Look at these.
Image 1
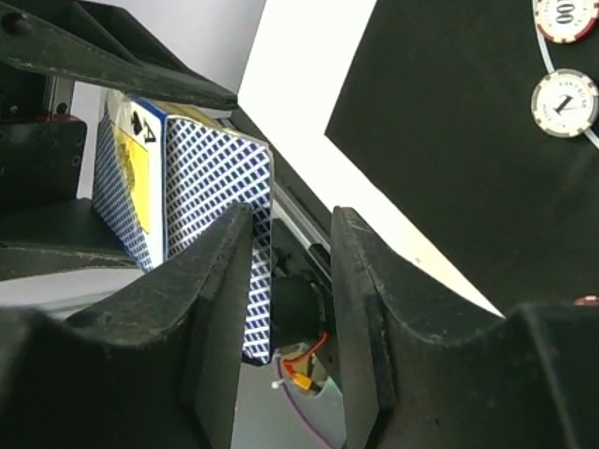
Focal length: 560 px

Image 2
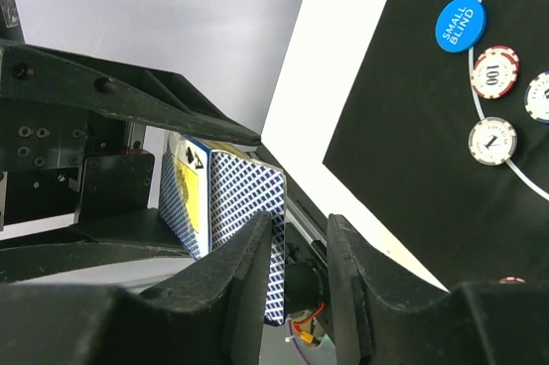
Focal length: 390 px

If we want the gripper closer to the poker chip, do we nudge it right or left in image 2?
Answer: right
